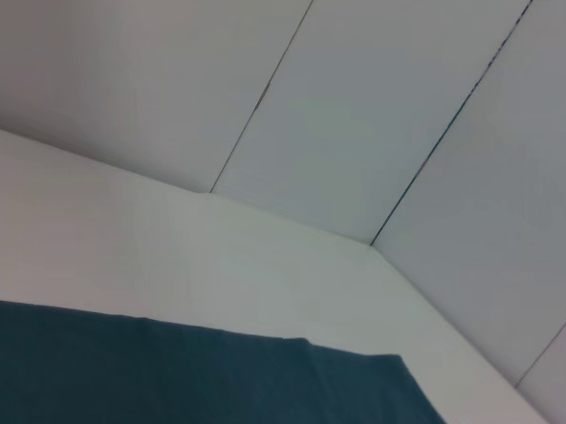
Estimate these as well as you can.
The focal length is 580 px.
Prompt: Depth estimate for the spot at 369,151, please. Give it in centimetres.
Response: 103.4 centimetres

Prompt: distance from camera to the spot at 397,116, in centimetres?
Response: 102.2 centimetres

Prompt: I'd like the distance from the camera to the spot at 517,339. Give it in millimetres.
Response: 890 millimetres

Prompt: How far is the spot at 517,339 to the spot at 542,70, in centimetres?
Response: 44.3 centimetres

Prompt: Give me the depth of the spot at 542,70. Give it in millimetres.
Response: 975 millimetres

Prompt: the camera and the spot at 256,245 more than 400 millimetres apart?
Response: Yes

